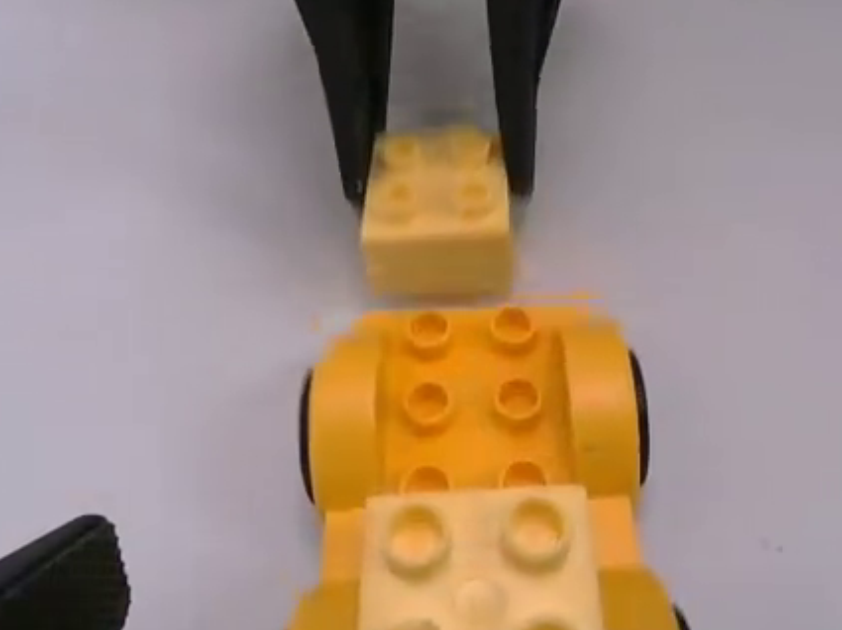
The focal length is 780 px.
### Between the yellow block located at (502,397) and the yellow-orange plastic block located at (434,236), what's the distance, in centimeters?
That's roughly 4.3 centimeters.

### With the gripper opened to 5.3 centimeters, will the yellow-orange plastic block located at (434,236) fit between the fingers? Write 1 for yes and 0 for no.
1

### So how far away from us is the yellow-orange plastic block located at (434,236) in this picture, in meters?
Close to 0.168 meters.

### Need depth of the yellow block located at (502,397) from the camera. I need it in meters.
Close to 0.142 meters.

